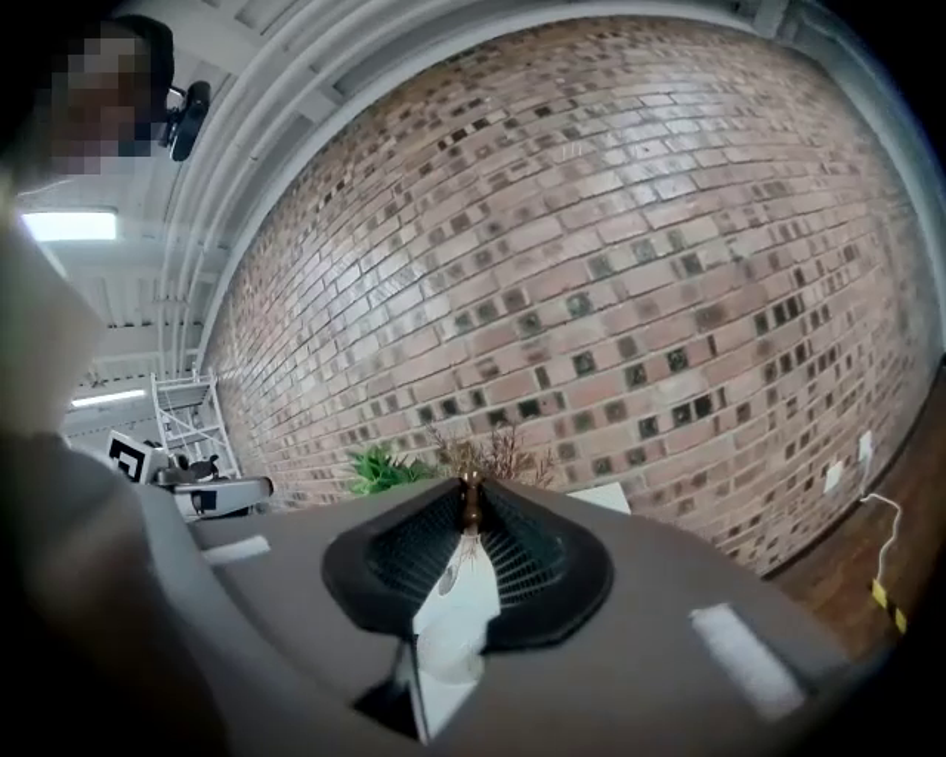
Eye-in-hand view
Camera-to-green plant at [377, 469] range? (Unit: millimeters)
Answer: 418
